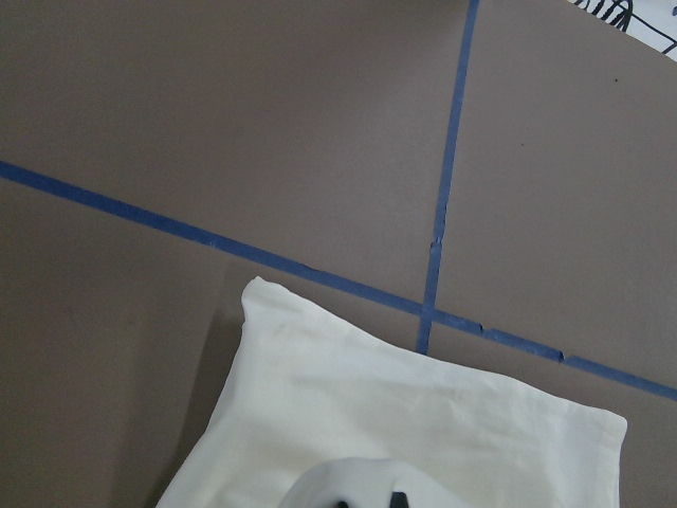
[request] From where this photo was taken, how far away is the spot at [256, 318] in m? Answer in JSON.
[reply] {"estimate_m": 0.301}
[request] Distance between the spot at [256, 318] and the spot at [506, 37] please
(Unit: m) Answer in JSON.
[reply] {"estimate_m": 0.364}
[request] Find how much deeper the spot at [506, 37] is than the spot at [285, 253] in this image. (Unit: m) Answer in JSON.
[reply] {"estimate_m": 0.141}
